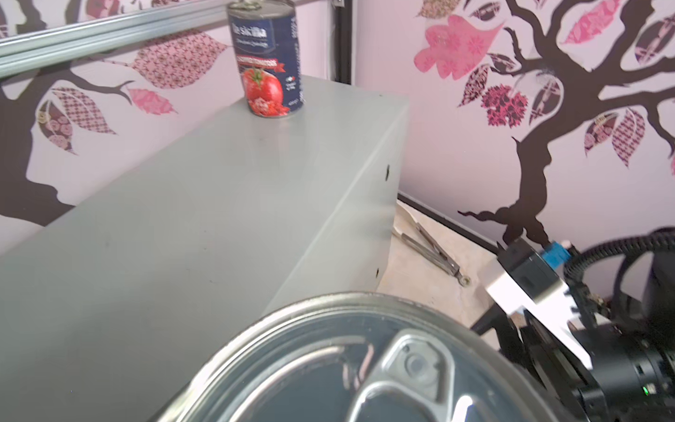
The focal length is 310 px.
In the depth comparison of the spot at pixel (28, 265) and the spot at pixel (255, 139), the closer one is the spot at pixel (28, 265).
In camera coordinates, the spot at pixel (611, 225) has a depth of 57 cm.
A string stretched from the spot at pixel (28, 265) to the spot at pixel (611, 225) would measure 81 cm.
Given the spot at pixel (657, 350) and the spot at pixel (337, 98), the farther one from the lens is the spot at pixel (337, 98).
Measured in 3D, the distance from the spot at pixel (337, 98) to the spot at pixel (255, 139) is 13 cm.
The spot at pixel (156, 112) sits 55 cm from the camera.
